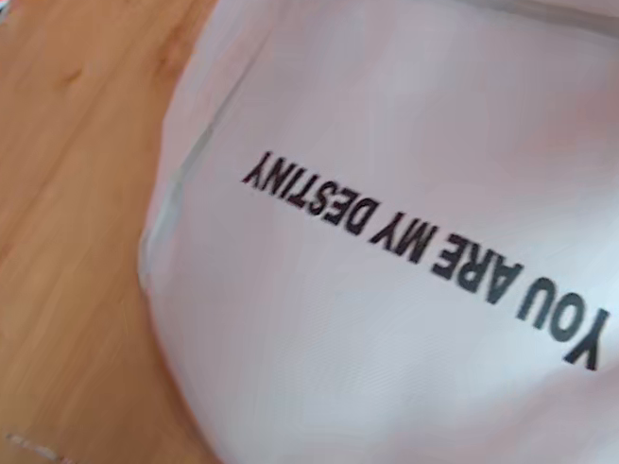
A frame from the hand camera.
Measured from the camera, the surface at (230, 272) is 28 cm away.
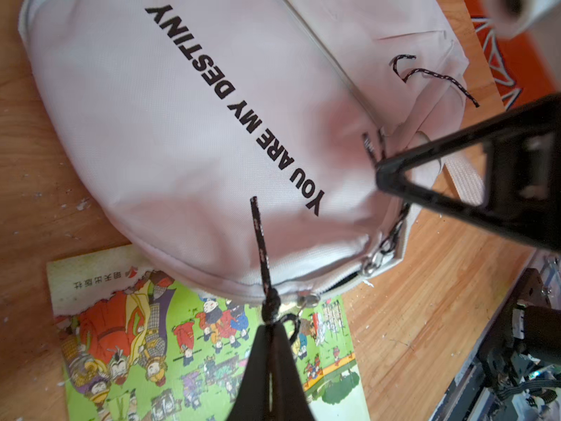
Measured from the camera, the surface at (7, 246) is 12 cm away.
